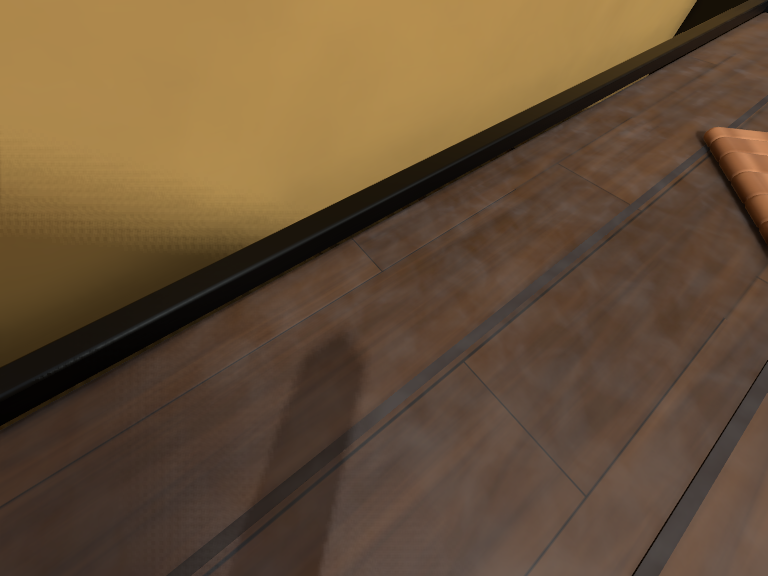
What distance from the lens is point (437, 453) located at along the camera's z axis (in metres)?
0.224

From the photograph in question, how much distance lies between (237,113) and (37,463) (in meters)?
0.402

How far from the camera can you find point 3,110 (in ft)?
0.810

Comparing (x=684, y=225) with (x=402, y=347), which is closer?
(x=402, y=347)

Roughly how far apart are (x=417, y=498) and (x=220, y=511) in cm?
14.8

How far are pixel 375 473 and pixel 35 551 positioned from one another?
0.803ft

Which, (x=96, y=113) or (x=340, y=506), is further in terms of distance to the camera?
(x=96, y=113)

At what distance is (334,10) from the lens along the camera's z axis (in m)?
0.343

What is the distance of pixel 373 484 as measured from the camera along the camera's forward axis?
0.213 metres

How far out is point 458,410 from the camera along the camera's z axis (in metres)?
0.240

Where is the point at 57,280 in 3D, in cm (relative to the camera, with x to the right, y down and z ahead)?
(-43.2, -1.0, 36.3)

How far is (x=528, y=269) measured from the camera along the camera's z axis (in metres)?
0.318

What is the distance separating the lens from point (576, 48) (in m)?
0.700

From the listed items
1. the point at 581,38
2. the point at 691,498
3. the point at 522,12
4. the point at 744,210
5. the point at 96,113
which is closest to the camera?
the point at 691,498

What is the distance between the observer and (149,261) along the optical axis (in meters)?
0.419

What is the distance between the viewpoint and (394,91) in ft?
1.545

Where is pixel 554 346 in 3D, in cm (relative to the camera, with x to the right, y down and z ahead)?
(16.8, 5.8, 27.0)

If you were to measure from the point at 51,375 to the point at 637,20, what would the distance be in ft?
4.662

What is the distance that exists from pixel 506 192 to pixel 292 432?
39.0 cm

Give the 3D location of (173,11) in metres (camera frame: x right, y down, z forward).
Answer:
(-0.204, -0.268, 0.266)

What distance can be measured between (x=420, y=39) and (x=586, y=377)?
527 millimetres

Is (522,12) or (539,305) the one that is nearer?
(539,305)

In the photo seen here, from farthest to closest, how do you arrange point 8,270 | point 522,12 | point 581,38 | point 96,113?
point 581,38, point 522,12, point 8,270, point 96,113
